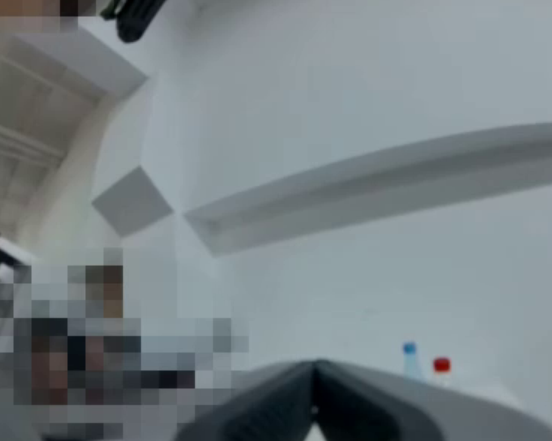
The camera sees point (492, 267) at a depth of 47.7cm.
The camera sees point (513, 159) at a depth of 50.4cm.
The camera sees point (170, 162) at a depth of 83.8cm.
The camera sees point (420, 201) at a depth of 62.1cm.
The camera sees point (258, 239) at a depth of 83.9cm.
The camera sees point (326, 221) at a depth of 74.1cm.
